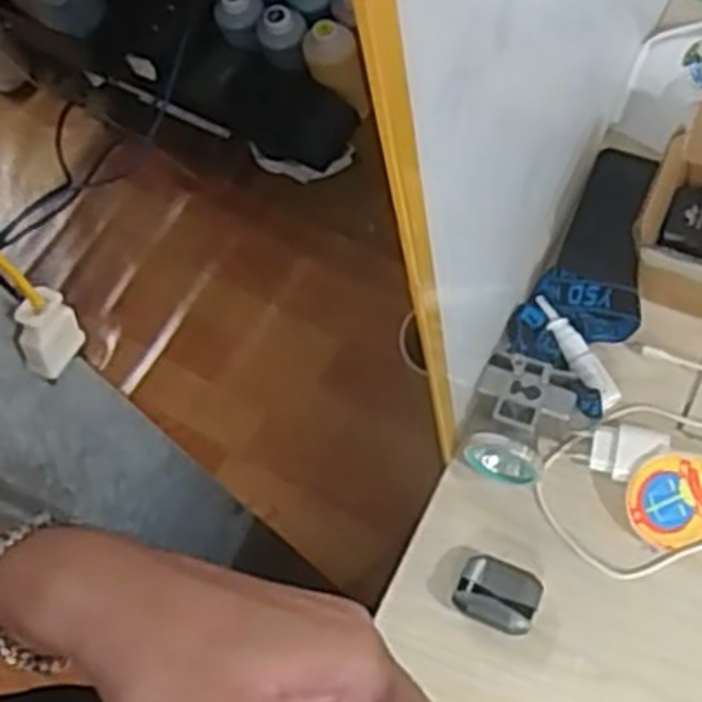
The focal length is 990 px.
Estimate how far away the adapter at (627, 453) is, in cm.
74.7
